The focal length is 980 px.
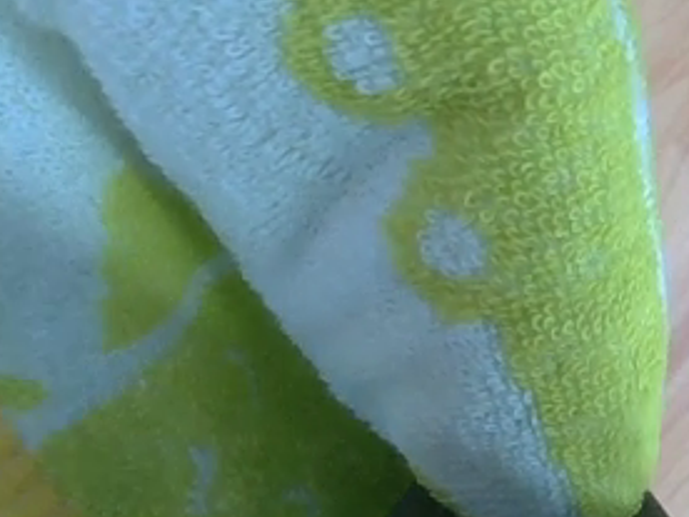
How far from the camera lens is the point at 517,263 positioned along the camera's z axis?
0.089m

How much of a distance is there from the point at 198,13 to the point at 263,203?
18 millimetres

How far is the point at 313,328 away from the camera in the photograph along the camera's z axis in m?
0.102

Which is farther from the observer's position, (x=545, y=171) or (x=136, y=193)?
(x=136, y=193)

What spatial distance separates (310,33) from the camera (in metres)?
0.088

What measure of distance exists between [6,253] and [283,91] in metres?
0.036

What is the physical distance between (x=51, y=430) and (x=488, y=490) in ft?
0.162

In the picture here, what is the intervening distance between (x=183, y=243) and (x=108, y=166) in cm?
1.1

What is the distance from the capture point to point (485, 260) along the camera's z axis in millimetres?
89

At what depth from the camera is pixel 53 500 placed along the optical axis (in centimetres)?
11.7

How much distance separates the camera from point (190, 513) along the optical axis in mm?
117

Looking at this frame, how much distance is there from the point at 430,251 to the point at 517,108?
0.015 m

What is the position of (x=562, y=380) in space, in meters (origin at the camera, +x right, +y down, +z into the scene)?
(0.021, 0.012, 0.094)

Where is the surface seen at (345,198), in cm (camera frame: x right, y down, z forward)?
(0.0, -0.5, 9.3)

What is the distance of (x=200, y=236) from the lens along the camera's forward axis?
0.363 feet

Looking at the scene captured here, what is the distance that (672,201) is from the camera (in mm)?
166

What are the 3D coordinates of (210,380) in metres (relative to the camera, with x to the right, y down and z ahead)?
(-0.015, 0.014, 0.114)

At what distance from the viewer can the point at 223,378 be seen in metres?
0.114

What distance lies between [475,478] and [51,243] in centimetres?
5.0
